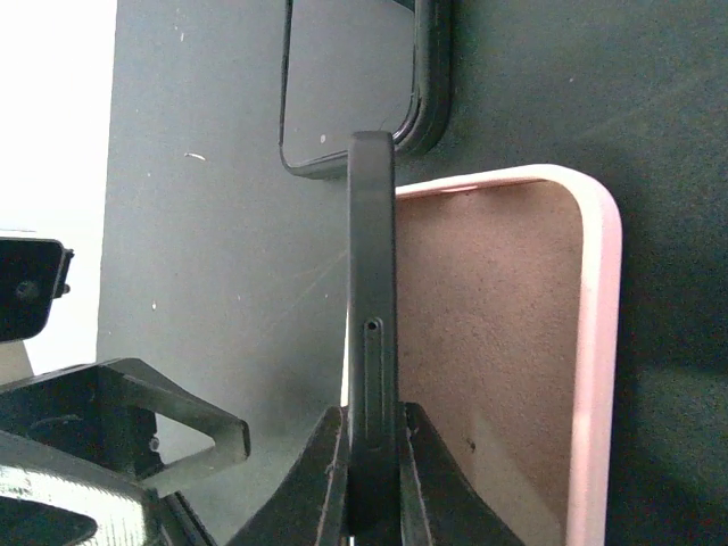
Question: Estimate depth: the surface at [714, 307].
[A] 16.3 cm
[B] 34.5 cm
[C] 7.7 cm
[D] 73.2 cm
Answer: [C] 7.7 cm

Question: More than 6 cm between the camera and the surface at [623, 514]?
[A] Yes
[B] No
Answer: [A] Yes

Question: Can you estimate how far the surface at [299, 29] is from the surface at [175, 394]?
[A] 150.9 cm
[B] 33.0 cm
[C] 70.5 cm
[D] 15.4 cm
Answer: [D] 15.4 cm

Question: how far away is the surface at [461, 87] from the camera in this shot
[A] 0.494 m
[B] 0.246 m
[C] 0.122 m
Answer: [C] 0.122 m

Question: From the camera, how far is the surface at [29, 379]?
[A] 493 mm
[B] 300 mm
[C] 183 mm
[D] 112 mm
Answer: [C] 183 mm

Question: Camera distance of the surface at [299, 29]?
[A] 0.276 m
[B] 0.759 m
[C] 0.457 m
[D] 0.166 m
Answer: [D] 0.166 m

